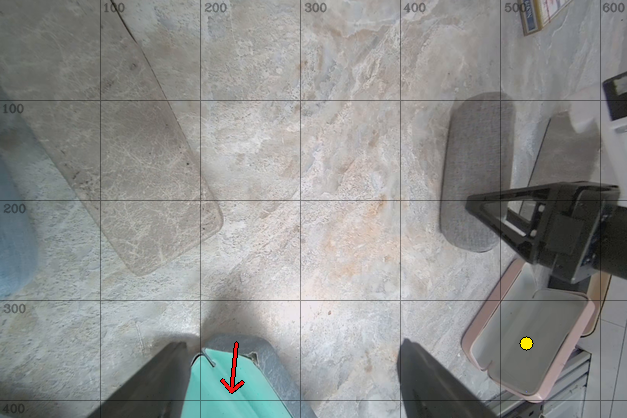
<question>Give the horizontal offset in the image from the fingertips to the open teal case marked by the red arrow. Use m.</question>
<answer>left 0.055 m</answer>
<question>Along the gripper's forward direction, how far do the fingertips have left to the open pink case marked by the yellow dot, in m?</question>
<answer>0.175 m</answer>
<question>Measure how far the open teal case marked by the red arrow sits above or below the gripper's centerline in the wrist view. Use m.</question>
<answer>down 0.144 m</answer>
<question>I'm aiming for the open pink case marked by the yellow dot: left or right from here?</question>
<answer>right</answer>
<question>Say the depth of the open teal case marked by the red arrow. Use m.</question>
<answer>0.219 m</answer>
